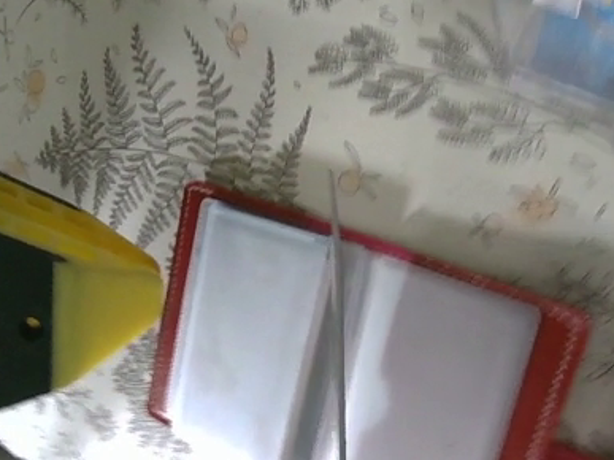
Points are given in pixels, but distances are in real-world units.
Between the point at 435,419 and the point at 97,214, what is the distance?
180 millimetres

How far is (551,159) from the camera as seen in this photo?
0.178 metres

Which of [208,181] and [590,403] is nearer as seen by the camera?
[590,403]

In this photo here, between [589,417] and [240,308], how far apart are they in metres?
0.123

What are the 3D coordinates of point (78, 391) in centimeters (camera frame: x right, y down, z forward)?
(-11.2, 7.9, 30.2)

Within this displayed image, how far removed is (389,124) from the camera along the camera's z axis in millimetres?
206

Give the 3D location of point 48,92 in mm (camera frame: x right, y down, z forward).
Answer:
(-122, -64, 304)

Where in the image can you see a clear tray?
(530, 56)

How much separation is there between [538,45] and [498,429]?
0.363ft

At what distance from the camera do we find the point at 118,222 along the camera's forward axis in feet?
0.921

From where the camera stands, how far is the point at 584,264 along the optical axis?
0.173 meters

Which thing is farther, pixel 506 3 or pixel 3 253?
pixel 506 3

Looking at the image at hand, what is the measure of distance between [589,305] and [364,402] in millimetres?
79

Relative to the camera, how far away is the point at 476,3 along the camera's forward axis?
190mm

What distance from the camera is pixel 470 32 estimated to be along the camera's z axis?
191 mm

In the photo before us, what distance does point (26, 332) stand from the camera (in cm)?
15.8

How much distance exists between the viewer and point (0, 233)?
0.496ft

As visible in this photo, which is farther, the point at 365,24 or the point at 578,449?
the point at 365,24
